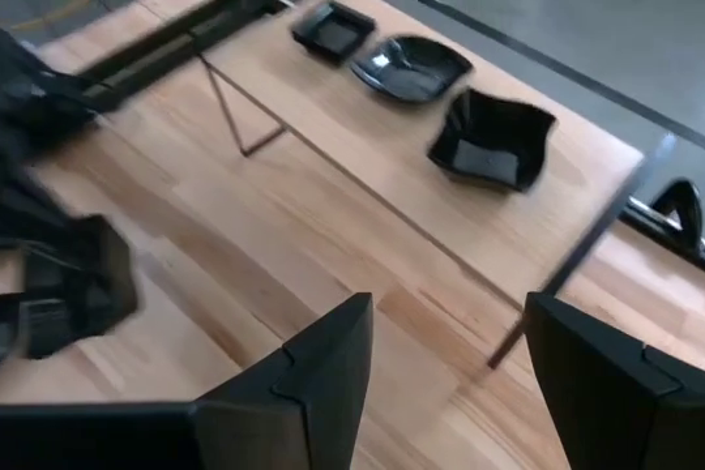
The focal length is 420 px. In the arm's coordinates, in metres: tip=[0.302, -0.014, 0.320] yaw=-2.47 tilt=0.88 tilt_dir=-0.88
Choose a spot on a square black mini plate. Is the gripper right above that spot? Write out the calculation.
Square black mini plate: at (333, 31)
Spot straight below the gripper: (431, 431)
Error right in the image ≈ -0.098 m
Error up in the image ≈ 0.349 m
Image right, in the arm's axes = (cos(yaw), sin(yaw)) = (cos(-2.47), sin(-2.47)) = (-0.783, -0.622)
Image up, in the arm's axes = (-sin(yaw), cos(yaw)) = (0.622, -0.783)
Move = error right × image right + error up × image up = -0.098 × (-0.783, -0.622) + 0.349 × (0.622, -0.783) = (0.294, -0.212) m
Goal = tip + move = (0.302, -0.014) + (0.294, -0.212) = (0.596, -0.226) m
Length of the move = √(0.294² + (-0.212)²) = 0.362 m
Lined up (within 0.02 m)? 0.362 ≥ 0.02, so no
